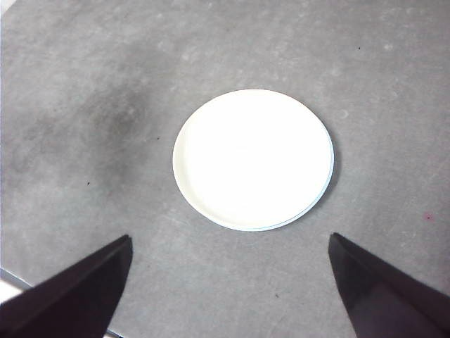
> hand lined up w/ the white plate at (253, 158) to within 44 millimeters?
No.
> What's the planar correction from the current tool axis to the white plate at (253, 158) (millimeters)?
Right: 31 millimeters; down: 74 millimeters.
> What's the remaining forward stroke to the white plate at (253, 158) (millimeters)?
308 millimeters.
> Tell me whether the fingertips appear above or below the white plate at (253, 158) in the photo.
Below.
